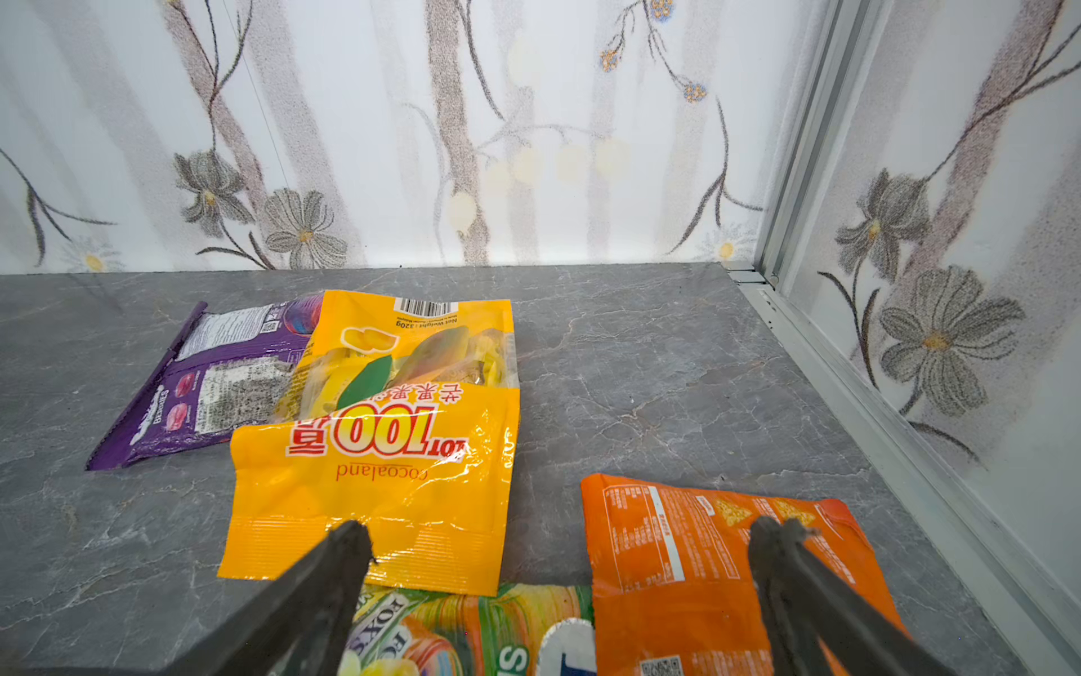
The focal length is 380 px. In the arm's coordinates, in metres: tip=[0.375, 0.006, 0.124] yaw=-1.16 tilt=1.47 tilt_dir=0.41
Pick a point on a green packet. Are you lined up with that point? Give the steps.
Green packet: pixel (519, 632)
Going straight down, the gripper lands: below the image
Offset right in the image ≈ -0.017 m
Offset up in the image ≈ 0.017 m
Image right, in the arm's axes = (cos(yaw), sin(yaw)) = (cos(-1.16), sin(-1.16)) = (0.399, -0.917)
Image up, in the arm's axes = (-sin(yaw), cos(yaw)) = (0.917, 0.399)
Move = offset right × image right + offset up × image up = -0.017 × (0.399, -0.917) + 0.017 × (0.917, 0.399) = (0.009, 0.022) m
Goal = tip + move = (0.375, 0.006) + (0.009, 0.022) = (0.384, 0.028) m
Distance to move = √(0.009² + 0.022²) = 0.024 m
Lined up (within 0.02 m)? 0.024 ≥ 0.02, so no
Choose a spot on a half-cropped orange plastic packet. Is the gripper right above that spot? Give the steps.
Half-cropped orange plastic packet: pixel (392, 454)
Going straight down, the gripper lands: below the image
Offset right in the image ≈ -0.080 m
Offset up in the image ≈ 0.075 m
Image right, in the arm's axes = (cos(yaw), sin(yaw)) = (cos(-1.16), sin(-1.16)) = (0.399, -0.917)
Image up, in the arm's axes = (-sin(yaw), cos(yaw)) = (0.917, 0.399)
Move = offset right × image right + offset up × image up = -0.080 × (0.399, -0.917) + 0.075 × (0.917, 0.399) = (0.037, 0.103) m
Goal = tip + move = (0.375, 0.006) + (0.037, 0.103) = (0.412, 0.109) m
Distance to move = √(0.037² + 0.103²) = 0.109 m
Lined up (within 0.02 m)? 0.109 ≥ 0.02, so no
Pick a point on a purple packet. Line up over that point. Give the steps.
Purple packet: pixel (215, 386)
Going straight down, the gripper lands: below the image
Offset right in the image ≈ -0.238 m
Offset up in the image ≈ 0.156 m
Image right, in the arm's axes = (cos(yaw), sin(yaw)) = (cos(-1.16), sin(-1.16)) = (0.399, -0.917)
Image up, in the arm's axes = (-sin(yaw), cos(yaw)) = (0.917, 0.399)
Move = offset right × image right + offset up × image up = -0.238 × (0.399, -0.917) + 0.156 × (0.917, 0.399) = (0.048, 0.280) m
Goal = tip + move = (0.375, 0.006) + (0.048, 0.280) = (0.423, 0.286) m
Distance to move = √(0.048² + 0.280²) = 0.284 m
Lined up already (within 0.02 m)? 0.284 ≥ 0.02, so no
